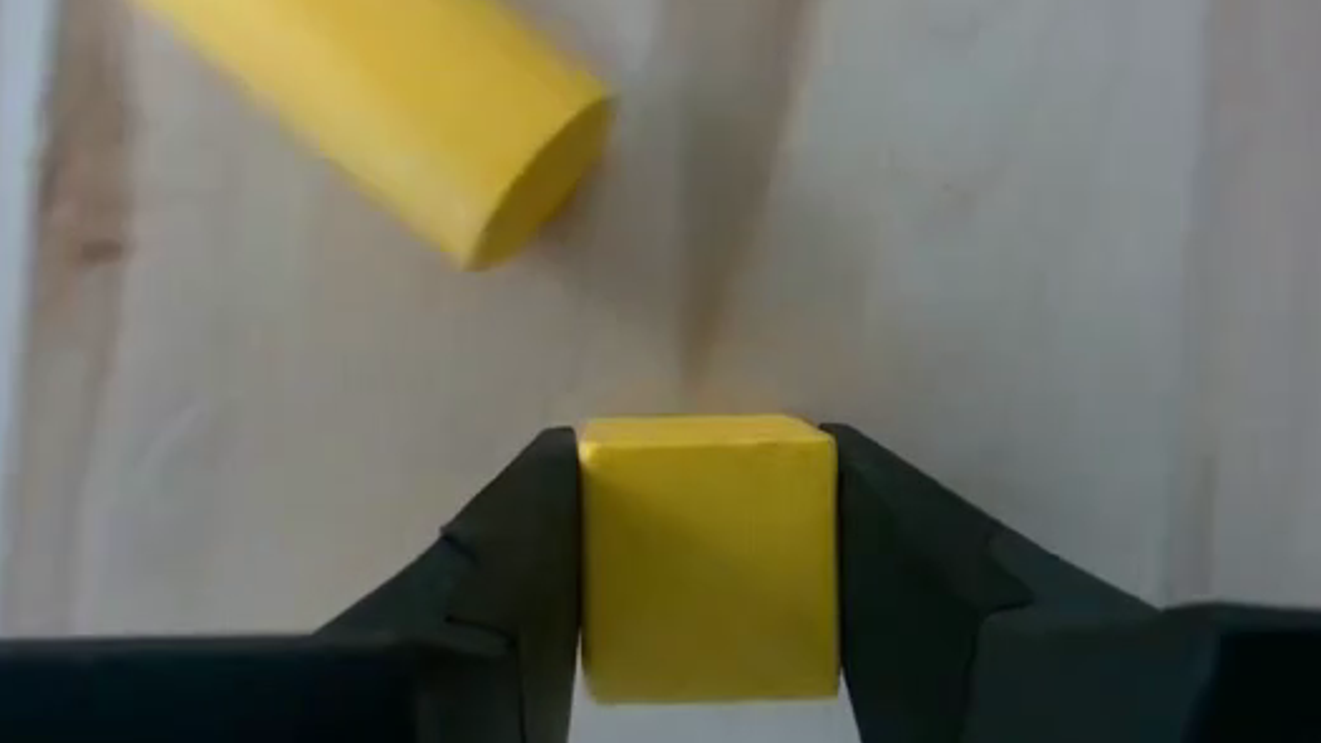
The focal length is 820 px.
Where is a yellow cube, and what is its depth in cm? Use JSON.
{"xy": [708, 550], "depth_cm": 9.0}
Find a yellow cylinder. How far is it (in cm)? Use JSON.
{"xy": [348, 56], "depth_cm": 9.7}
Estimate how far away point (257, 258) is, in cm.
12.4
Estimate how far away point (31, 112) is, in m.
0.126
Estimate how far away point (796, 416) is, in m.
0.121
